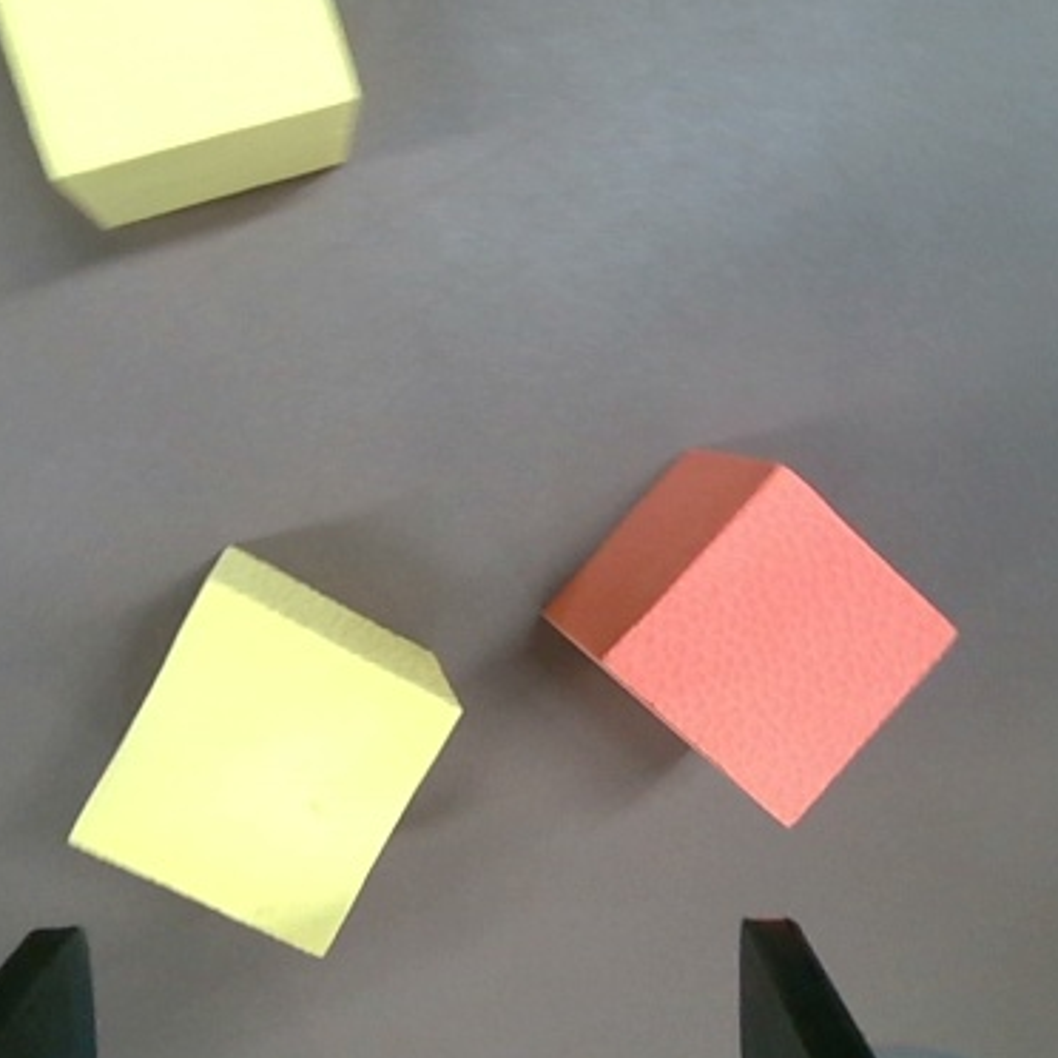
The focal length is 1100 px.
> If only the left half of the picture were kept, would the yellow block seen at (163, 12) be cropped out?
no
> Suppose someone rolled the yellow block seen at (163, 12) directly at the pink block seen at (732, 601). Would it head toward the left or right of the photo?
right
